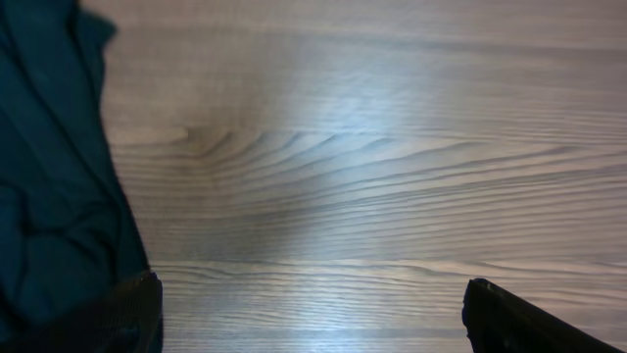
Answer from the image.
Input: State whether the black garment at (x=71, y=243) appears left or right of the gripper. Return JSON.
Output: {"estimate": "left"}
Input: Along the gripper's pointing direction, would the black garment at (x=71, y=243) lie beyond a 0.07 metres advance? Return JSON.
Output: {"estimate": true}
